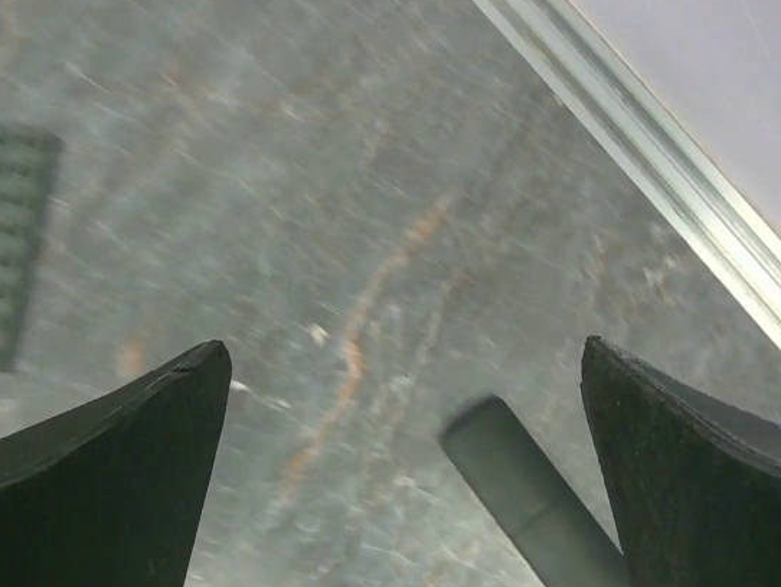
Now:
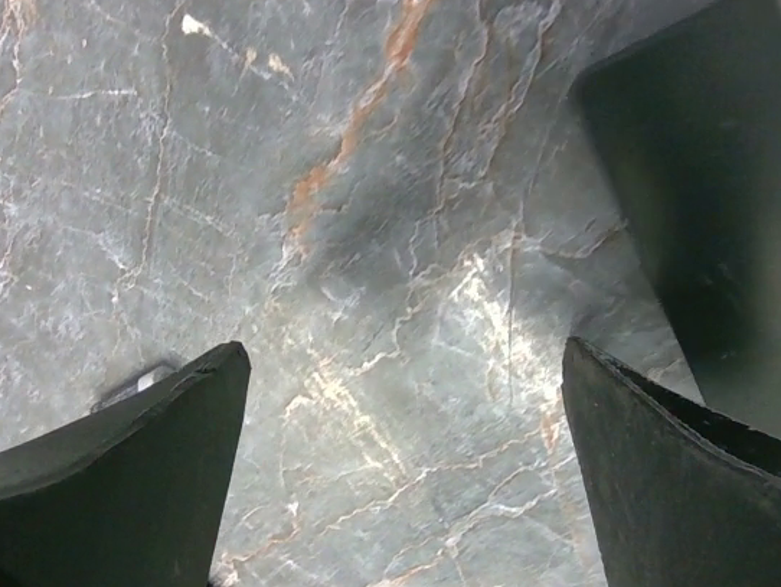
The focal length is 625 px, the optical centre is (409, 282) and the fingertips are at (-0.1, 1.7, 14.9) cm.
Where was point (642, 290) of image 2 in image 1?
[467, 496]
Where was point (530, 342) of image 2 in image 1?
[416, 536]
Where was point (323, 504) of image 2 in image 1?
out of view
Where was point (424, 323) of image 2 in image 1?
[358, 536]
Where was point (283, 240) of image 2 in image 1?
[276, 496]
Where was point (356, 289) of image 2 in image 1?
[318, 520]
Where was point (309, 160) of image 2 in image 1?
[295, 449]
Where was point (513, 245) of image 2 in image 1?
[405, 483]
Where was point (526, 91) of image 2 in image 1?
[404, 411]
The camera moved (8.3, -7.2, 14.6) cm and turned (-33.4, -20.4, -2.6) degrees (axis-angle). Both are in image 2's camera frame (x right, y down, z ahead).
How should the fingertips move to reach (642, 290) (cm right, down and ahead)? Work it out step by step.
In image 1: (467, 496)
Lens distortion: small
Without the rotation = (467, 496) rotated by (33.4, 20.4, 2.6) degrees = (709, 127)
Parallax in y = 127 - 290 = -163 px
Pixels from centre = 127 - 282 = -155 px
Depth = (focal length * move down - pixels from centre * move ahead) / parallax = (625 * (-7.2) - (-155) * 14.6) / (-163) = (-4500 - (-2263)) / (-163) = -2237 / (-163) = 13.7 cm
Right of the camera = (x - centre x) * depth / focal length = (642 - 409) * 13.7 / 625 = 5.1 cm
Down from the camera = (y - centre y) * depth / focal length = (290 - 282) * 13.7 / 625 = 0.2 cm
From the fingertips = (right, down, depth) - fingertips = (5.1, 0.2, 13.7) - (-0.1, 1.7, 14.9) = (5.2, -1.5, -1.2) cm
If I closed now, would that point be between the fingertips? no
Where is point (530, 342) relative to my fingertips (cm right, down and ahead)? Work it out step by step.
In image 1: (416, 536)
Lens distortion: small
Without the rotation = (416, 536) rotated by (33.4, 20.4, 2.6) degrees = (645, 163)
Parallax in y = 163 - 342 = -179 px
Pixels from centre = 163 - 282 = -119 px
Depth = (focal length * move down - pixels from centre * move ahead) / parallax = (625 * (-7.2) - (-119) * 14.6) / (-179) = (-4500 - (-1737.4)) / (-179) = -2762.6 / (-179) = 15.4 cm
Right of the camera = (x - centre x) * depth / focal length = (530 - 409) * 15.4 / 625 = 3.0 cm
Down from the camera = (y - centre y) * depth / focal length = (342 - 282) * 15.4 / 625 = 1.5 cm
From the fingertips = (right, down, depth) - fingertips = (3.0, 1.5, 15.4) - (-0.1, 1.7, 14.9) = (3.1, -0.2, 0.5) cm
If I closed now, would that point be between the fingertips? maybe
